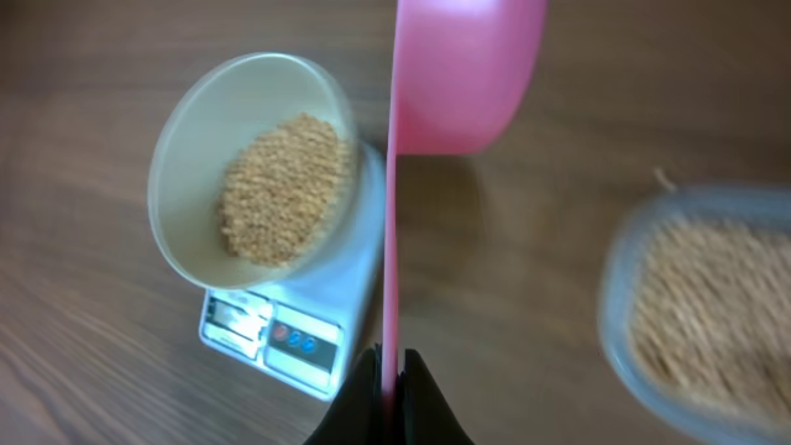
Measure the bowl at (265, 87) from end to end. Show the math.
Physical size ≈ 16.5 cm
Edges: (252, 55), (252, 284)
Size in the image = 284 − 55 = 229 px
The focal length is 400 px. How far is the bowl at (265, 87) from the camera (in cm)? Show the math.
Depth = focal length × physical size / size in the image = 400 × 16.5 / 229 = 28.8 cm
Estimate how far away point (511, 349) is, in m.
0.282
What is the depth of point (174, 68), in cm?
47.5
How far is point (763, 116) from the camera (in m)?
0.253
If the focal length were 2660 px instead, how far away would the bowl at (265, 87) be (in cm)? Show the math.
Depth = focal length × physical size / size in the image = 2660 × 16.5 / 229 = 191.7 cm
